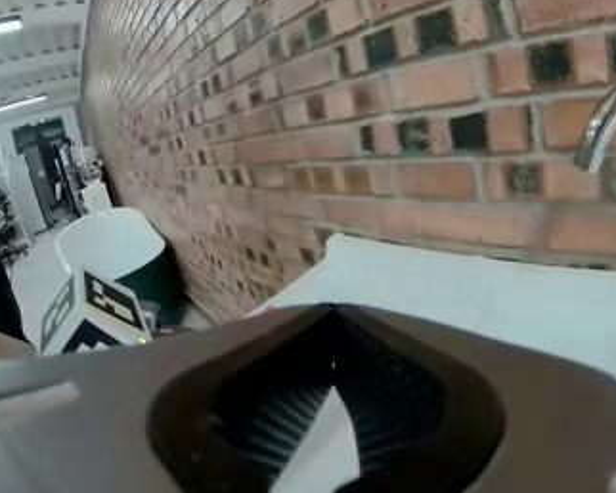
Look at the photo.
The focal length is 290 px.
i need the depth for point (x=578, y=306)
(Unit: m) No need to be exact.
Point (x=578, y=306) sits about 0.26 m away.
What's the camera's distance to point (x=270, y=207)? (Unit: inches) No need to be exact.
I'd estimate 27 in.
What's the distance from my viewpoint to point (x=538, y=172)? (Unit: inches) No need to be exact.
Its depth is about 10 in.
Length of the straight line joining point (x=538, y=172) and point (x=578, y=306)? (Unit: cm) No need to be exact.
Close to 16 cm.
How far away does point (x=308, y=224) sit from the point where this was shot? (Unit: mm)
Roughly 596 mm from the viewpoint.
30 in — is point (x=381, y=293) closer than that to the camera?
yes
